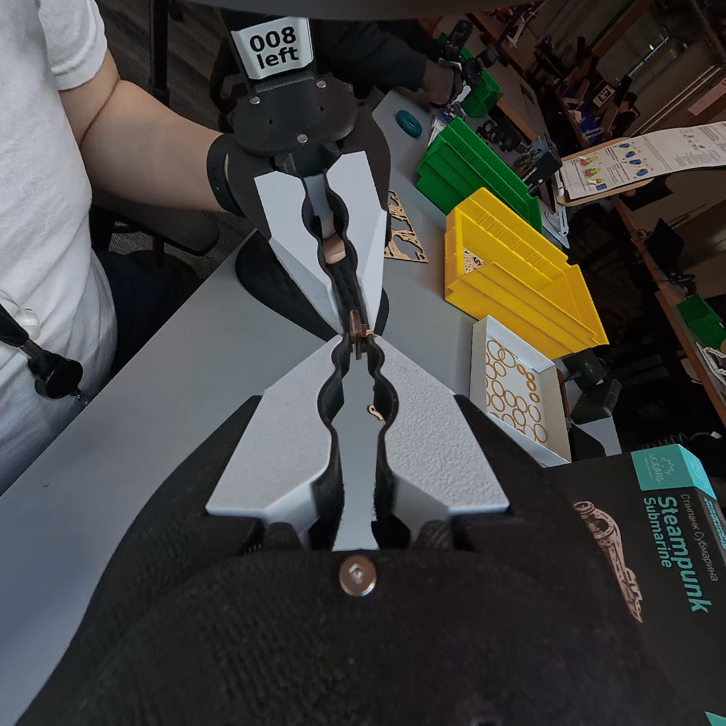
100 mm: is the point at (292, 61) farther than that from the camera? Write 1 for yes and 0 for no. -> 1
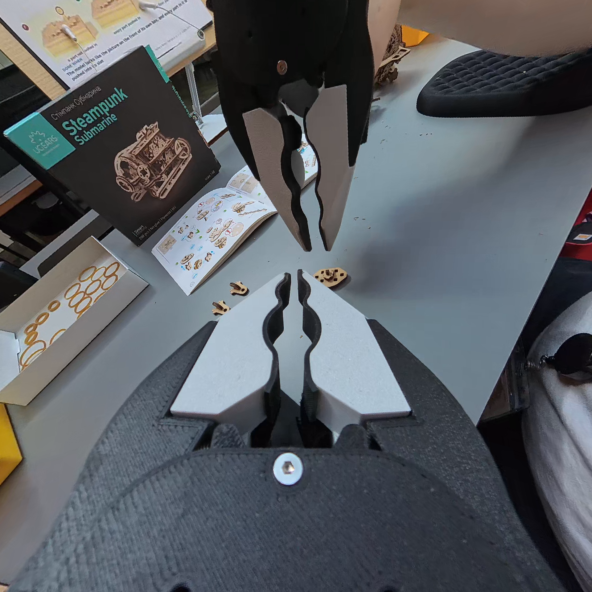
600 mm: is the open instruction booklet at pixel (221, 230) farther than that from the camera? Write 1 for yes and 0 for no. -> 0
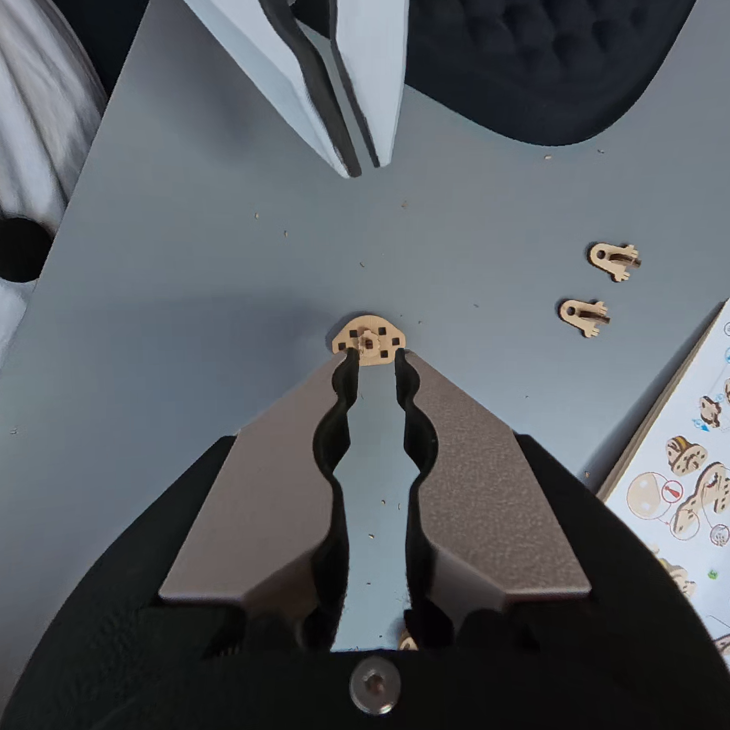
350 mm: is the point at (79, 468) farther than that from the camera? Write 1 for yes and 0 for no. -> 0
